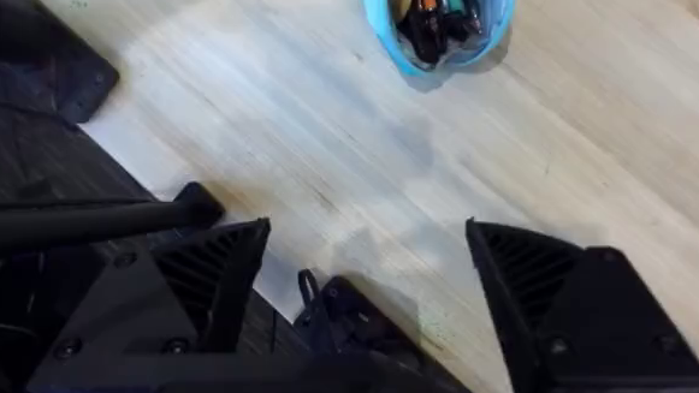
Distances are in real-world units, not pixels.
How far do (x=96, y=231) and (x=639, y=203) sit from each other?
0.433 m

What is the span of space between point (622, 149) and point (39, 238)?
0.441 meters

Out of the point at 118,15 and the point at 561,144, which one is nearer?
the point at 561,144

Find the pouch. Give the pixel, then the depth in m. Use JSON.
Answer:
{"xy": [437, 24], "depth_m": 0.370}

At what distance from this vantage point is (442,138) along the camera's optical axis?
0.407m

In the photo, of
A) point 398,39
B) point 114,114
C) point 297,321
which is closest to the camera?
point 398,39

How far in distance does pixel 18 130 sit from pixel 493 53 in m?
1.497

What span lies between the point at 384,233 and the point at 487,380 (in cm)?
16.6

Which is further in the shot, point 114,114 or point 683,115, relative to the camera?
point 114,114

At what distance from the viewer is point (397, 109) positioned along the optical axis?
412mm

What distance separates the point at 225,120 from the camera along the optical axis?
439 mm

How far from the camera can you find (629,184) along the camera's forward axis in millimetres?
382

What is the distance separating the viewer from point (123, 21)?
453 mm

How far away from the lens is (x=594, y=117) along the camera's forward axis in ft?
1.263

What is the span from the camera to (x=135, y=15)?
0.451 m

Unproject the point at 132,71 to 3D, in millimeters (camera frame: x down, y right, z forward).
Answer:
(-128, -220, 453)

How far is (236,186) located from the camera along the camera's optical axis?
1.441 feet

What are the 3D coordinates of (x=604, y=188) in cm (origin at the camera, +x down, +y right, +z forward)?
(-0.8, 22.8, 38.6)
